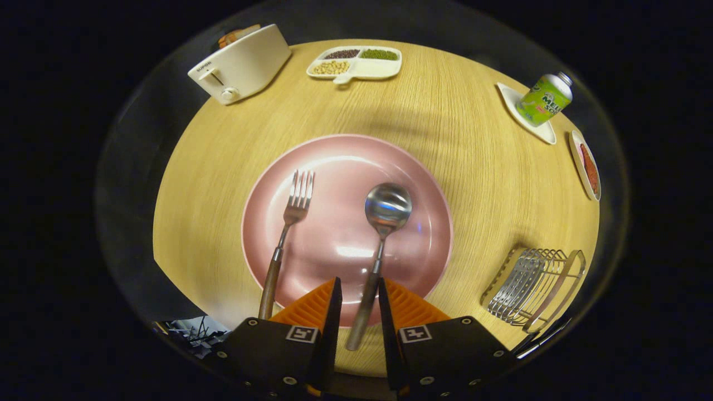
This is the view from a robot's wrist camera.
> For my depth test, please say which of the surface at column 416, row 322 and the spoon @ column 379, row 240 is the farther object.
Probably the spoon @ column 379, row 240.
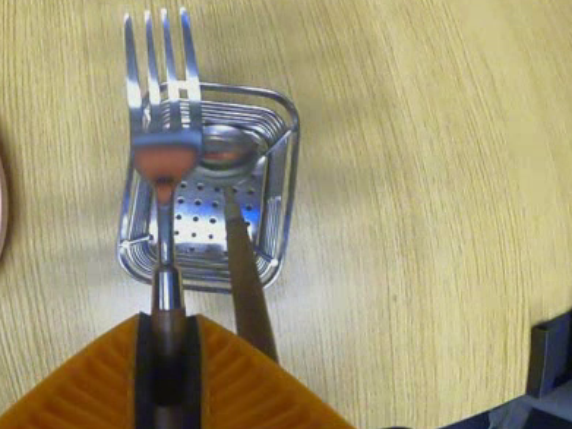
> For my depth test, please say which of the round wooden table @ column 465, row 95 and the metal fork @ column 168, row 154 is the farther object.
Probably the round wooden table.
